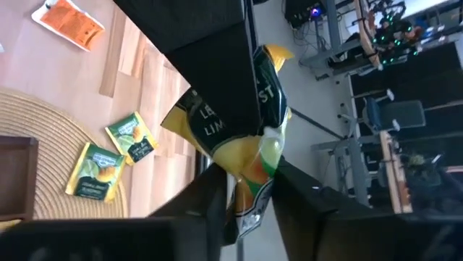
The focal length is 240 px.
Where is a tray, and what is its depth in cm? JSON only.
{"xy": [18, 147], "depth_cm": 27.4}
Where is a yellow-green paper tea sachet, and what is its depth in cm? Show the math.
Position in the image: (129, 133)
Opposite edges: (121, 120), (143, 156)
Size in pixels = sqrt((143 - 121)^2 + (156 - 120)^2) = 42 px
True size: about 7.2 cm
Distance from the camera = focal length * true size / size in pixels = 240 * 7.2 / 42 = 41.1 cm
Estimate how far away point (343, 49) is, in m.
2.89
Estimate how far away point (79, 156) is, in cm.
34.1
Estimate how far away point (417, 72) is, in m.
3.75
